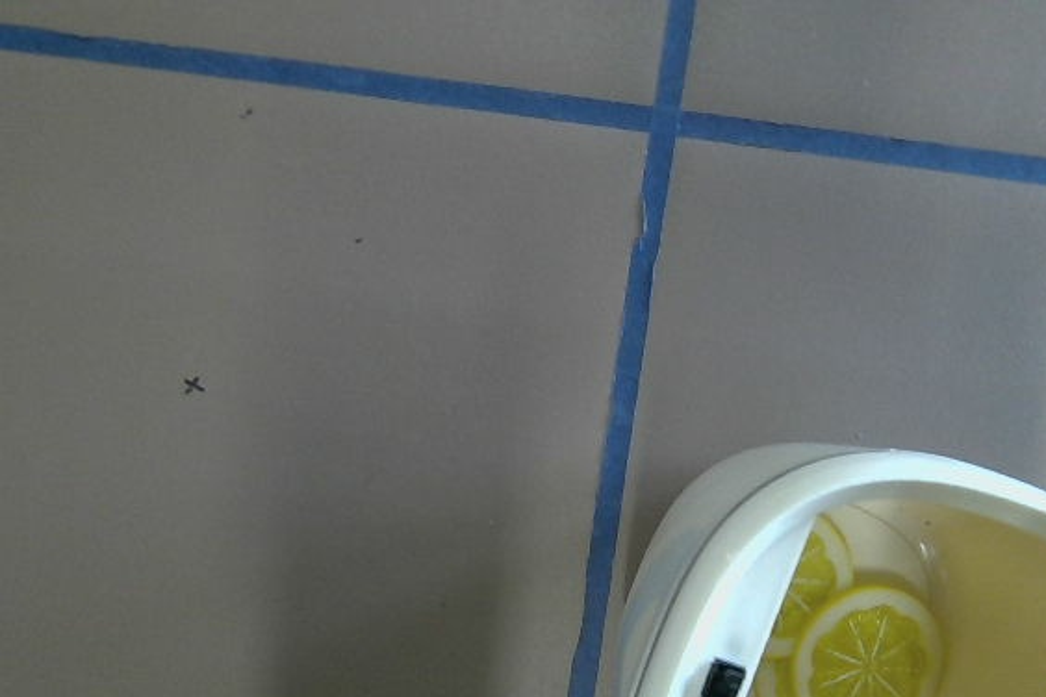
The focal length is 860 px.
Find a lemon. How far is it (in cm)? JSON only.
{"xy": [867, 666], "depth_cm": 32.4}
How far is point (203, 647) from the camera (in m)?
0.337
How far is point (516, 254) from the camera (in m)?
0.328
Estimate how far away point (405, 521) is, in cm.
33.3
